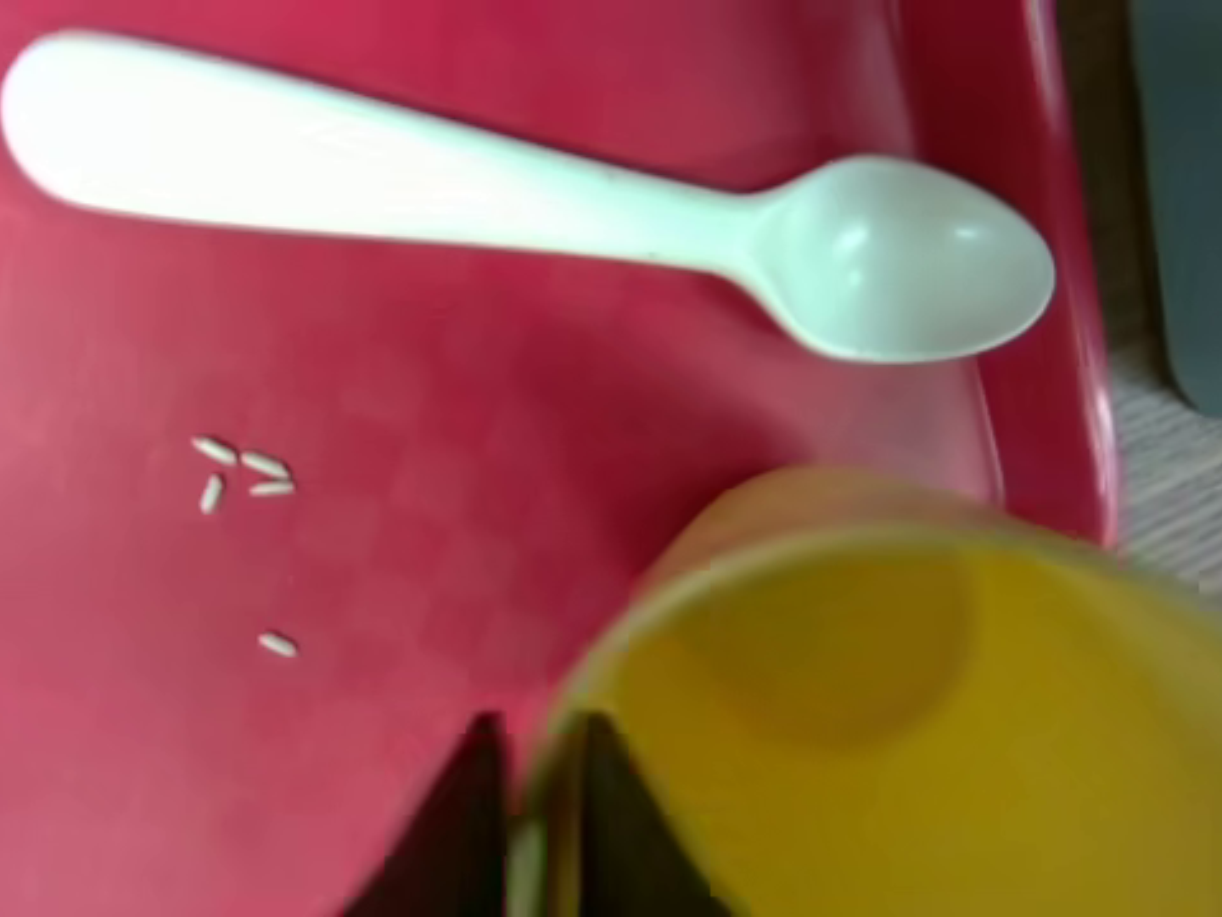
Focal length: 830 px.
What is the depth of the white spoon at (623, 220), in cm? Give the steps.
Real size ≈ 15.9 cm
Opposite edges: (0, 124), (1052, 287)
Size in the image = sqrt((1052 - 0)^2 + (287 - 124)^2) = 1065 px
Distance = focal length * real size / size in the image = 830 * 15.9 / 1065 = 12.4 cm
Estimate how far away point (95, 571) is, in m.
0.133
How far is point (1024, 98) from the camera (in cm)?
12.7
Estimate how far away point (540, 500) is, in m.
0.145
